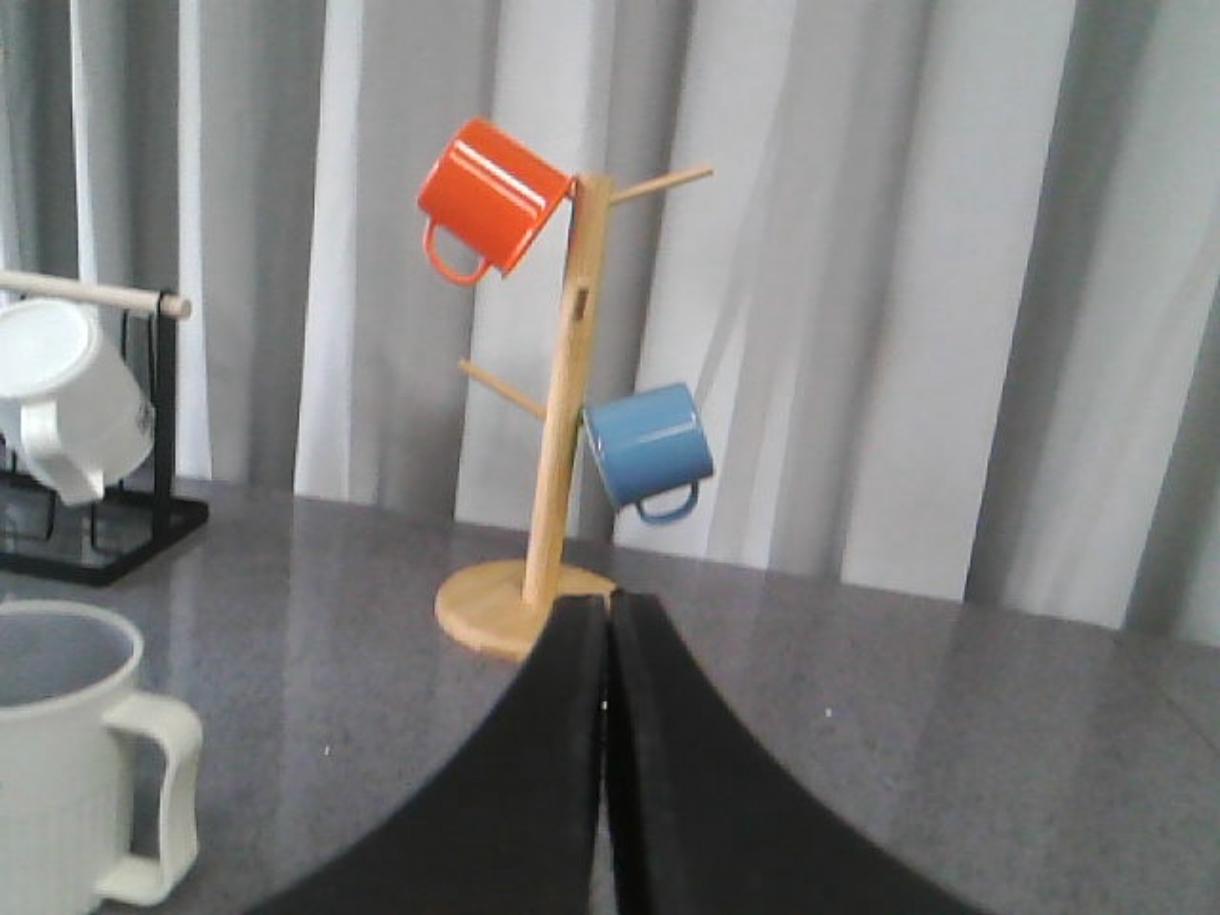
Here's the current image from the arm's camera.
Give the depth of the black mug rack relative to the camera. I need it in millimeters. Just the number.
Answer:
682
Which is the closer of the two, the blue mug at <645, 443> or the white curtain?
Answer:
blue mug
